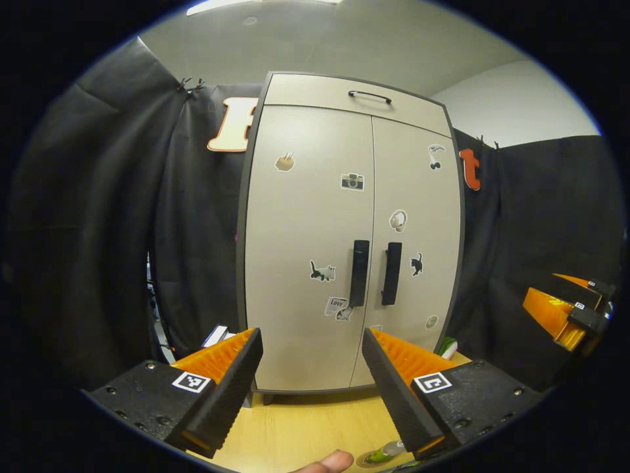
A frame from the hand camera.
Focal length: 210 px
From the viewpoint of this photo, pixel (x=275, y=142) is 14.4 in away.
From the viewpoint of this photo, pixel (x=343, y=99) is 15.3 in away.
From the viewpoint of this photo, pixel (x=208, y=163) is 26.3 in away.
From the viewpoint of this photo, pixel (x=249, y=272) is 14.3 in away.
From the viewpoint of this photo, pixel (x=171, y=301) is 24.9 in away.
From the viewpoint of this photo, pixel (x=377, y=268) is 15.3 in away.
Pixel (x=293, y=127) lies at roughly 14.5 in from the camera.
